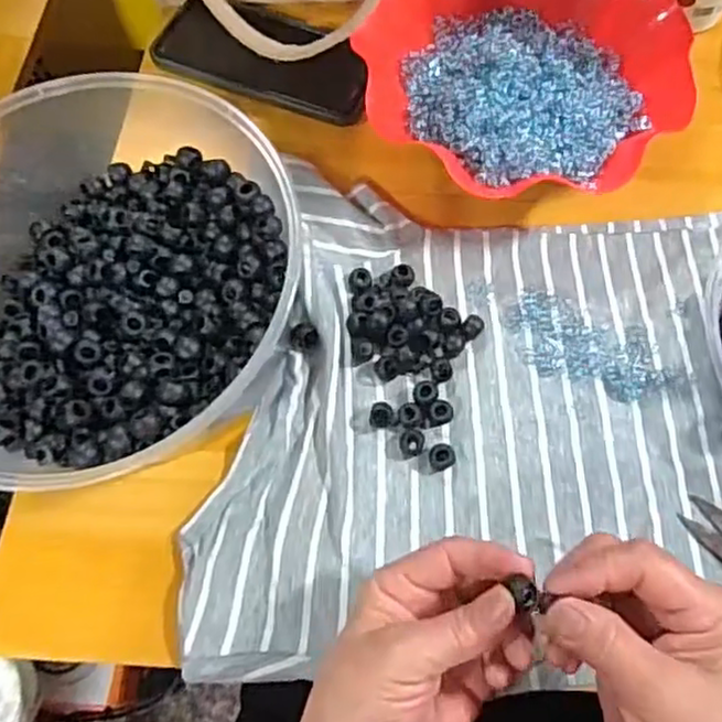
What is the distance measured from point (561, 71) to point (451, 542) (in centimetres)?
32.1

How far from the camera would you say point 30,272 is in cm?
46.3

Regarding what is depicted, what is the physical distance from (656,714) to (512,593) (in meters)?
0.072

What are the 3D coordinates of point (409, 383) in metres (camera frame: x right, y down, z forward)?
(0.033, 0.011, 0.453)

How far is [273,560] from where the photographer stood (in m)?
0.429

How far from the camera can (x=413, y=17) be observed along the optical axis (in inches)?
19.53

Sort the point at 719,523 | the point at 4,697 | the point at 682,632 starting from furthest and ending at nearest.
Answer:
the point at 4,697 > the point at 719,523 > the point at 682,632

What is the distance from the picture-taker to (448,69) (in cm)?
48.5

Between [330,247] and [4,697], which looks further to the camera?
[4,697]

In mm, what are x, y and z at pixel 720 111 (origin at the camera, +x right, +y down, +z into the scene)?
(273, -189, 493)

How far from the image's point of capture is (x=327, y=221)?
1.571 feet

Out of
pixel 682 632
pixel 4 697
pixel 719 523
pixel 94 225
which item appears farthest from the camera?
pixel 4 697

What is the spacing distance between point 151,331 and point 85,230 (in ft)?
0.291

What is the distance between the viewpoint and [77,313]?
439mm

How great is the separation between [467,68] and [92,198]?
26.1cm

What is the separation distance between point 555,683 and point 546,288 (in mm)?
228

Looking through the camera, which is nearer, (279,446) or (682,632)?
(682,632)

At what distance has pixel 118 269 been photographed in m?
0.452

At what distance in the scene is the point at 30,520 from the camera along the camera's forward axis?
453mm

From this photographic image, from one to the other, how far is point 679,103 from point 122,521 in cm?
43.0

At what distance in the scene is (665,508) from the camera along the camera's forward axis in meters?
0.416

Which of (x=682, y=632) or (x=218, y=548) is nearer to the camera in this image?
(x=682, y=632)

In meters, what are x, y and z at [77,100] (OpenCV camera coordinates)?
(-0.243, -0.231, 0.642)
